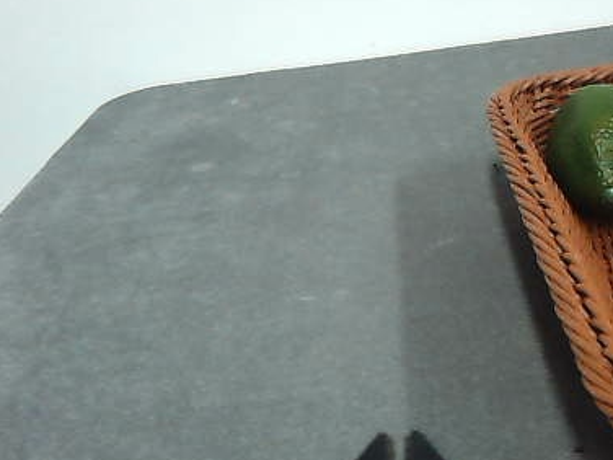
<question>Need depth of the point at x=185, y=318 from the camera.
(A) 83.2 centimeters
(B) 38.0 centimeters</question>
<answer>B</answer>
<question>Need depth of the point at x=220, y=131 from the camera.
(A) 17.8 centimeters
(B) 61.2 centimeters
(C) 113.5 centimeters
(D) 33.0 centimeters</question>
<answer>B</answer>
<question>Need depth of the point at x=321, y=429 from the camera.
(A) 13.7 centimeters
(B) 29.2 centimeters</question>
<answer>B</answer>
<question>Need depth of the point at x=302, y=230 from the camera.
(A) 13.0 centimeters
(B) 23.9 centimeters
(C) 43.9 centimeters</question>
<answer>C</answer>
